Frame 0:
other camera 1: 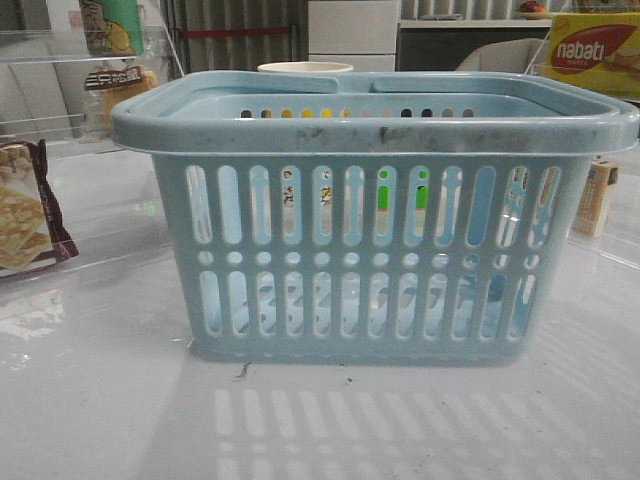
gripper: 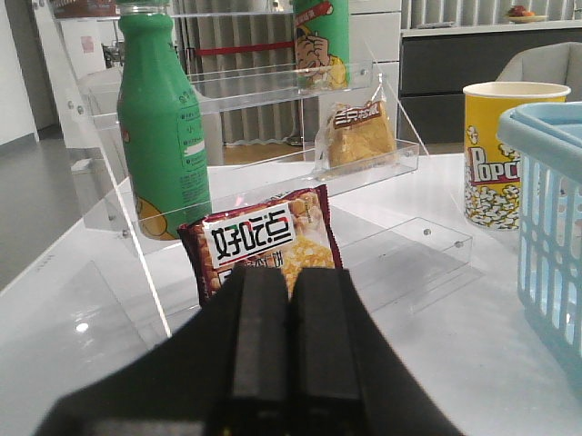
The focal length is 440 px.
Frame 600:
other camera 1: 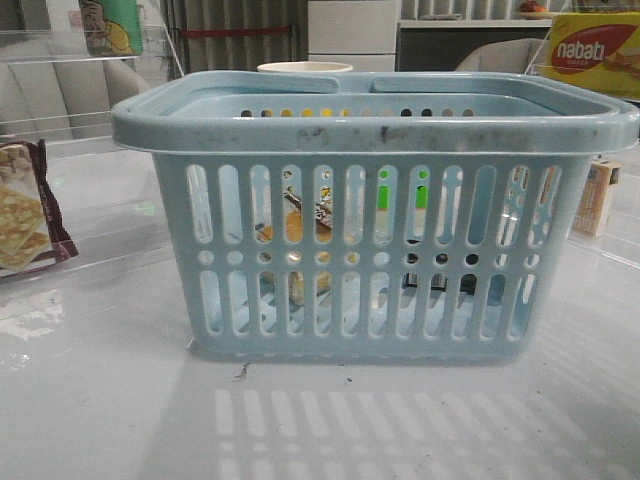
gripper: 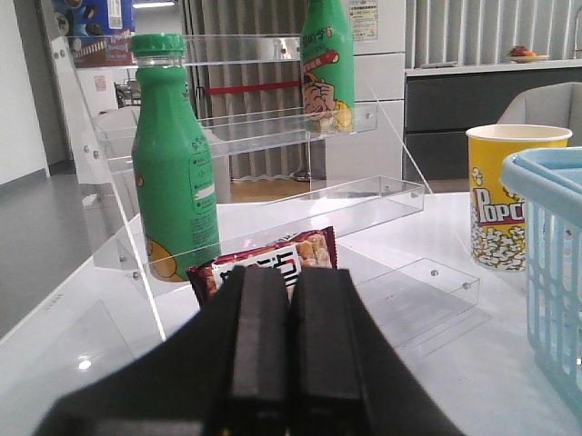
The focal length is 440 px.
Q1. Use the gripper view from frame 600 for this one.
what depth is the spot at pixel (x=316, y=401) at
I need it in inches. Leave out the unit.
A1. 2.7

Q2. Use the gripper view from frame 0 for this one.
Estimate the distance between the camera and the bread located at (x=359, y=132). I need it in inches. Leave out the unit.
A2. 20.0

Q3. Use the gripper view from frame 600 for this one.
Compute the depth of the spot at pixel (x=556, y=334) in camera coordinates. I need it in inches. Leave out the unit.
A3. 14.2

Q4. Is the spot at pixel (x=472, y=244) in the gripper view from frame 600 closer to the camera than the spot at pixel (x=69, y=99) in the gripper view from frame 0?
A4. no

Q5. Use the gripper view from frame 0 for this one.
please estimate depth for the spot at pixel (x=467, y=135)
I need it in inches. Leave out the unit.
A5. 22.9

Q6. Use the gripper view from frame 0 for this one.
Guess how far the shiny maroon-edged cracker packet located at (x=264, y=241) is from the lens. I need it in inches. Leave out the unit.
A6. 14.6

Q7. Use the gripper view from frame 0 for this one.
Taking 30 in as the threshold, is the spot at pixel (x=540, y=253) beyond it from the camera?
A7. no

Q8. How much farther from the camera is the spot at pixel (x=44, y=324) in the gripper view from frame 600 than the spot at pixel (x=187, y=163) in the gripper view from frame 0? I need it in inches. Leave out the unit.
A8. 6.2

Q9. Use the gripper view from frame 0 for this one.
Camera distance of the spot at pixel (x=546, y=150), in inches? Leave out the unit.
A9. 11.7

